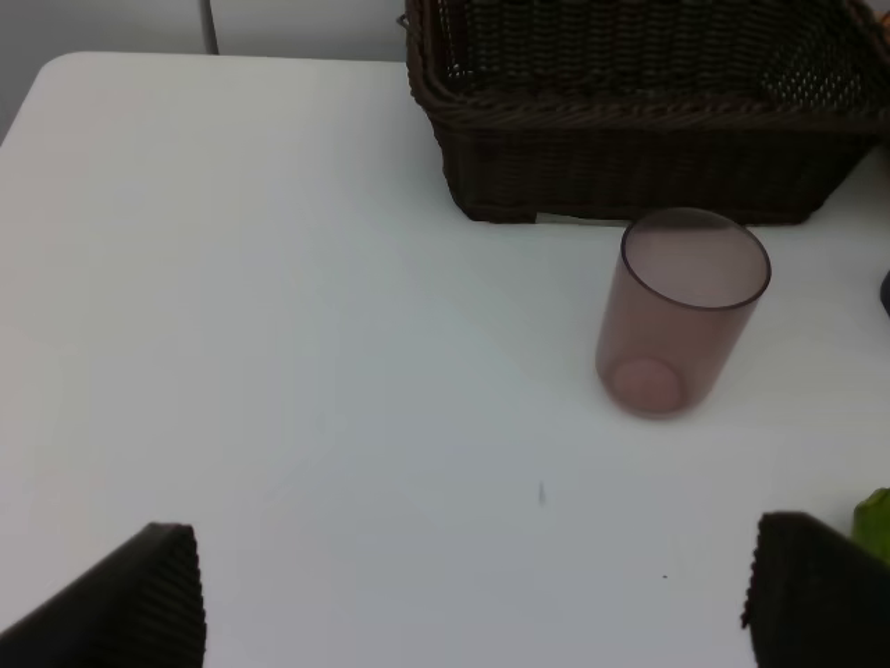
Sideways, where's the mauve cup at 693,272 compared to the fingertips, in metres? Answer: right 0.118
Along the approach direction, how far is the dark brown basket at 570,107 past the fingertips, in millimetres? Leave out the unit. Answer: 367
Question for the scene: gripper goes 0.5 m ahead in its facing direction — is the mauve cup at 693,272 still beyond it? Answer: no
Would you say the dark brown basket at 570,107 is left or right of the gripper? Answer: right
